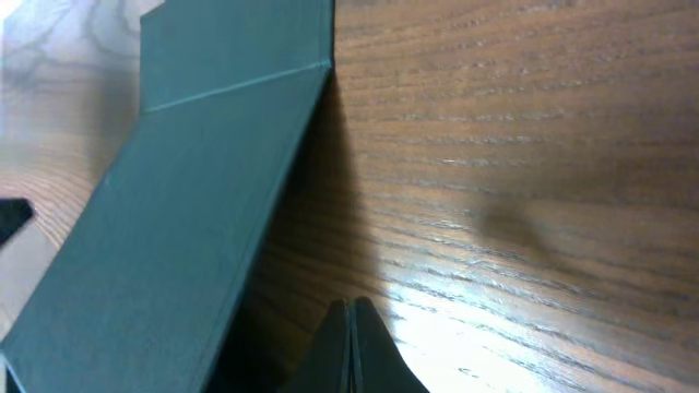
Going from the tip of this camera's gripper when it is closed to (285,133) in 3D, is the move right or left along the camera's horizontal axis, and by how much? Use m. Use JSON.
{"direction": "left", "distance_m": 0.025}

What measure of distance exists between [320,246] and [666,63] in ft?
0.429

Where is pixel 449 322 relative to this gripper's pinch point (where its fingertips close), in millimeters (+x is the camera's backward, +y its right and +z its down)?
(-30, 37, 10)

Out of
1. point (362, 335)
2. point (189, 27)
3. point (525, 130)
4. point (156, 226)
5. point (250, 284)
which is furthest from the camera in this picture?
point (189, 27)

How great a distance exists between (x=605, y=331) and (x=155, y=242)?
0.176 m

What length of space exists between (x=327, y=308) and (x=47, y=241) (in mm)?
488

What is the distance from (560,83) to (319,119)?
0.095 meters

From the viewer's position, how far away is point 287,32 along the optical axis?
0.558 ft

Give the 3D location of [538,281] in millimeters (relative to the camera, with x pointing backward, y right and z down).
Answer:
(-107, 59, 26)

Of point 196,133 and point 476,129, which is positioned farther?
point 196,133

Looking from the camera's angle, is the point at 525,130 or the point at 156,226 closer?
the point at 525,130

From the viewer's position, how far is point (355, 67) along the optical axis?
0.148 meters

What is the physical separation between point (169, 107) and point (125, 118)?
0.084 meters

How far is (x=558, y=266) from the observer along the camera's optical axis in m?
0.104

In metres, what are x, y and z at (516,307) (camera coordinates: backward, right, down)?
(-0.111, 0.054, 0.035)

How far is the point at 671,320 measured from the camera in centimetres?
8.8

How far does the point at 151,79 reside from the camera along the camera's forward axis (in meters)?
0.266

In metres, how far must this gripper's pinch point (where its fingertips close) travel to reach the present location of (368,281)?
0.052

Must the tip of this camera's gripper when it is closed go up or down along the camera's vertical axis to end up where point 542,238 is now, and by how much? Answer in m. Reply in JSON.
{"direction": "up", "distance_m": 0.022}

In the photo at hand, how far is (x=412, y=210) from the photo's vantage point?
133mm

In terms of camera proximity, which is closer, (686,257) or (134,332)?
(686,257)

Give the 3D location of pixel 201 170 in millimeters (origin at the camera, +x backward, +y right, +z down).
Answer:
(-173, -71, -12)

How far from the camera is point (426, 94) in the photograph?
0.422ft

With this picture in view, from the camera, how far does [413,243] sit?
13.3cm

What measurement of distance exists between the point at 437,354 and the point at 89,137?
0.388 meters

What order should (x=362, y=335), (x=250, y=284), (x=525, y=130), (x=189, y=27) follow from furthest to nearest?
(x=189, y=27)
(x=250, y=284)
(x=525, y=130)
(x=362, y=335)

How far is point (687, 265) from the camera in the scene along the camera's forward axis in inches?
3.41
